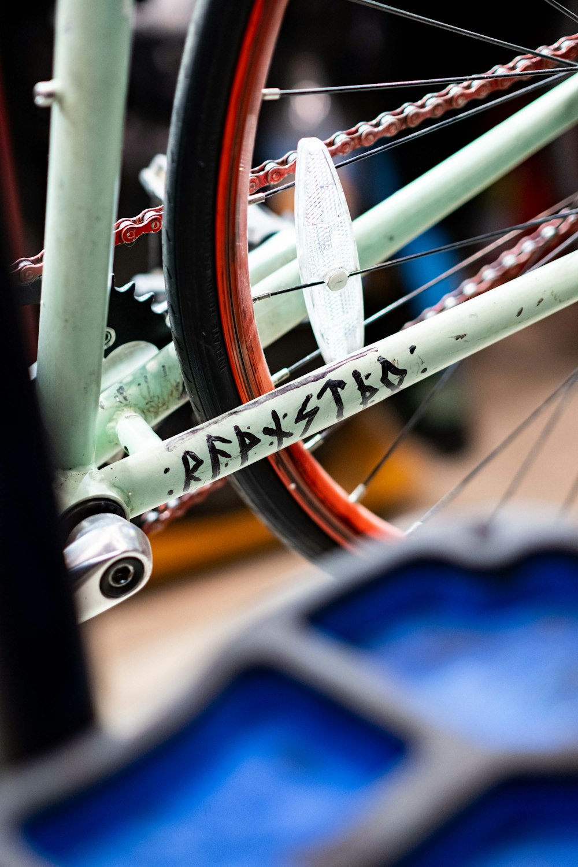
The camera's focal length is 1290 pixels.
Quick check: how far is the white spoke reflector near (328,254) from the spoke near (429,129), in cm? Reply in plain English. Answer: A straight line from the white spoke reflector near (328,254) to the spoke near (429,129) would be 7.4 cm long.
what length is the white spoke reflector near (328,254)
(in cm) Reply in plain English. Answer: The estimate for the length of the white spoke reflector near (328,254) is 9.2 cm.
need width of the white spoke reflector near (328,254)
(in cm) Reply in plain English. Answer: Measured across, the white spoke reflector near (328,254) comes to 2.4 cm.
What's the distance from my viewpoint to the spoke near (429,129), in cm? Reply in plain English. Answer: The spoke near (429,129) appears at a camera distance of 55.7 cm.
